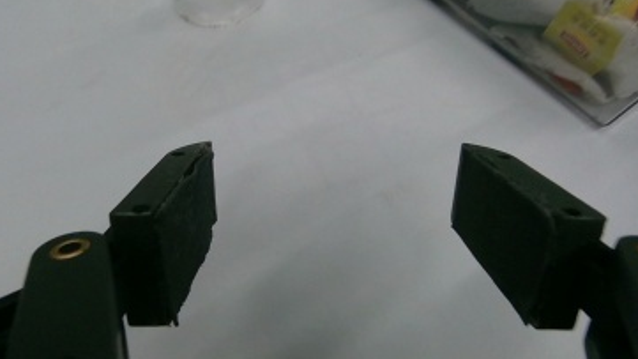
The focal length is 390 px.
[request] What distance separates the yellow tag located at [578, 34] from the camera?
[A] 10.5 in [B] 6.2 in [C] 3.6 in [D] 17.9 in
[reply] [B]
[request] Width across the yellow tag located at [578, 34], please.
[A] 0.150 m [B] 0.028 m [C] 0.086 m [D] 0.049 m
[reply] [B]
